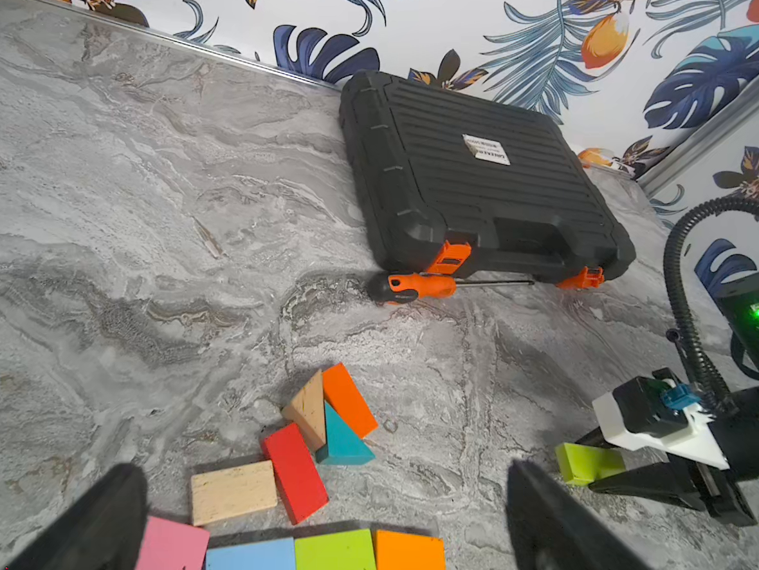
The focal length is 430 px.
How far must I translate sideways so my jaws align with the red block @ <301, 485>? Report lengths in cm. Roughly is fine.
2cm left.
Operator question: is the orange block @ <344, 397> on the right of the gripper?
Yes.
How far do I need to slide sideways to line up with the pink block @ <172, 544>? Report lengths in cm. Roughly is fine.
10cm left.
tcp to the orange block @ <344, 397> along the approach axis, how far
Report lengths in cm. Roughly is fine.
22cm.
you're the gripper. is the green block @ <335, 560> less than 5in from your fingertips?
No.
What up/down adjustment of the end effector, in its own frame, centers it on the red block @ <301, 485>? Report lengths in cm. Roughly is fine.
21cm down.
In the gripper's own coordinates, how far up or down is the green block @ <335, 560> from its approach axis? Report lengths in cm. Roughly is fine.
24cm down.
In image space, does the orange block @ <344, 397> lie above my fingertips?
Yes.
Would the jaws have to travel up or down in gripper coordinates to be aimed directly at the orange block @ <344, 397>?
Down.
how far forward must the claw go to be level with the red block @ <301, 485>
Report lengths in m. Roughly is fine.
0.15m.
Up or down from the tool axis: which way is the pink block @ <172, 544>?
Down.
